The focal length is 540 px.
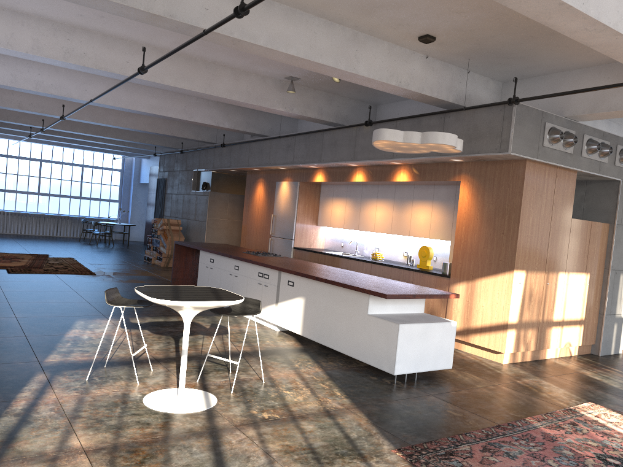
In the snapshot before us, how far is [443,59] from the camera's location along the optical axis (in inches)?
285

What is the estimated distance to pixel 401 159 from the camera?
324 inches

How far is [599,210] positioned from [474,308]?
278cm

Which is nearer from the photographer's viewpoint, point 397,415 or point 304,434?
point 304,434

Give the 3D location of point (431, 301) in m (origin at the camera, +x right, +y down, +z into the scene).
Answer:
(1.83, 1.03, 8.19)

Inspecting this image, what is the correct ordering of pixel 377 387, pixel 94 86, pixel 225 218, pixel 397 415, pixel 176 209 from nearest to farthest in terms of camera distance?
1. pixel 397 415
2. pixel 377 387
3. pixel 94 86
4. pixel 225 218
5. pixel 176 209

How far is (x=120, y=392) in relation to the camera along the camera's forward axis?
4.83 metres

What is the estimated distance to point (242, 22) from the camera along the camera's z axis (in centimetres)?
574

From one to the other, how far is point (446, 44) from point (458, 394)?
13.6 feet

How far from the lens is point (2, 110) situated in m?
14.7

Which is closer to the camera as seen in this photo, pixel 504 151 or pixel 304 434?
pixel 304 434

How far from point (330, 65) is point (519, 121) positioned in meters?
2.43

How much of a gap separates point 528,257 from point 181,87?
5.63m

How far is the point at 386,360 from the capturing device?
584cm

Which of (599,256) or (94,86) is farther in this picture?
(94,86)

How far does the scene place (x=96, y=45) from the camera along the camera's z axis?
7723 mm

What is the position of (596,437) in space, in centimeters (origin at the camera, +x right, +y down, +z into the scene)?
(248, 178, 460)

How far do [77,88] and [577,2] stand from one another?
8909mm

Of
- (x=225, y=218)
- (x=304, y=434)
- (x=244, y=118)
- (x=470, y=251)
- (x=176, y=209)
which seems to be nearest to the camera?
(x=304, y=434)

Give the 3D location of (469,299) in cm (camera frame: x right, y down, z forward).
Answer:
(223, 94, 757)

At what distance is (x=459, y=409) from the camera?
5.13 meters

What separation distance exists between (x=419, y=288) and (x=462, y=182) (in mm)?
2089

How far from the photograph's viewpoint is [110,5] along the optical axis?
5156 millimetres
